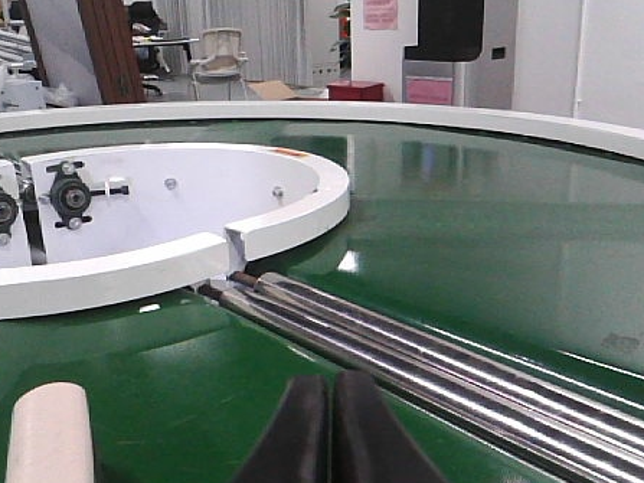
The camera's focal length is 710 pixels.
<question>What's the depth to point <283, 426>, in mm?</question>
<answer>102 millimetres</answer>
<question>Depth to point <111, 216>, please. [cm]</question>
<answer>114.5 centimetres</answer>
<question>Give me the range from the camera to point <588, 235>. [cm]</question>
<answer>78.4 centimetres</answer>
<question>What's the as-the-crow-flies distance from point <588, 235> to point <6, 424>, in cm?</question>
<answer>60.5 centimetres</answer>
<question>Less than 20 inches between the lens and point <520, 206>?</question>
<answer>no</answer>
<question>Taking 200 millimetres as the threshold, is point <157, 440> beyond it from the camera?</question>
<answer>yes</answer>
